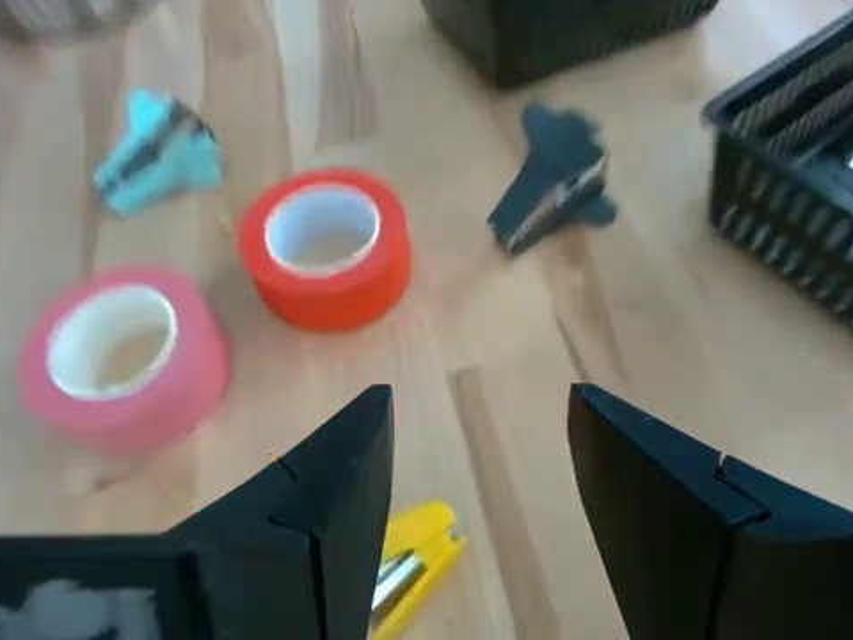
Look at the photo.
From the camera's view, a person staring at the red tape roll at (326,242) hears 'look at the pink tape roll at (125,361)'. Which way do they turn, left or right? left
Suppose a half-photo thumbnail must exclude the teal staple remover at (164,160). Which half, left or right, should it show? right
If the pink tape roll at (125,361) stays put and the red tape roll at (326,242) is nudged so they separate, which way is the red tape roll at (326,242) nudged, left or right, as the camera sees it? right
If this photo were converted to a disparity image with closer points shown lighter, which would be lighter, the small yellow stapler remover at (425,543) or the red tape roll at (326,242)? the small yellow stapler remover
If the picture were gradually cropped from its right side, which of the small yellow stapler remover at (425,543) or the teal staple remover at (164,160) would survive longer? the teal staple remover
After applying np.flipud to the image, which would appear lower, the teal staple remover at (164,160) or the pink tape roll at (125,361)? the teal staple remover
